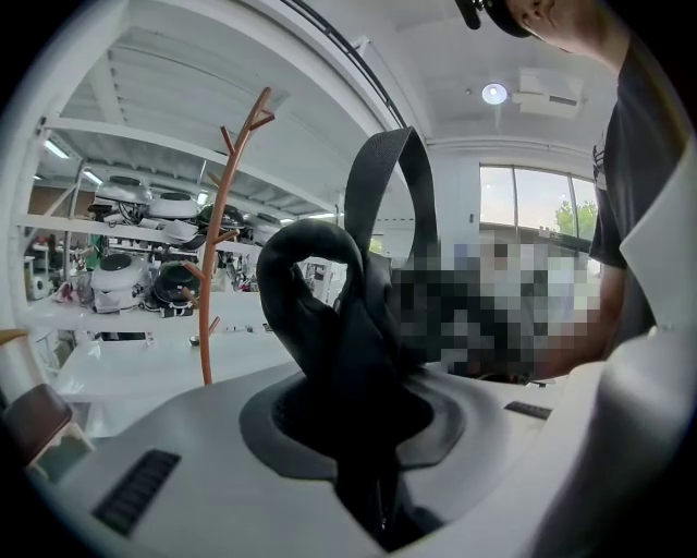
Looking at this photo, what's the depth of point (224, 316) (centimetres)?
Roughly 110 cm.
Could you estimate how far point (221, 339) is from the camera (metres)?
Roughly 1.17 m.
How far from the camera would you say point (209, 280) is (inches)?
Roughly 17 in.
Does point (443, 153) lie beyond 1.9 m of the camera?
Yes.
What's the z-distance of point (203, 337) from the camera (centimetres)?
Roughly 43 cm.
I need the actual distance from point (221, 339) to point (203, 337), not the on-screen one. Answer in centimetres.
Roughly 102 cm.
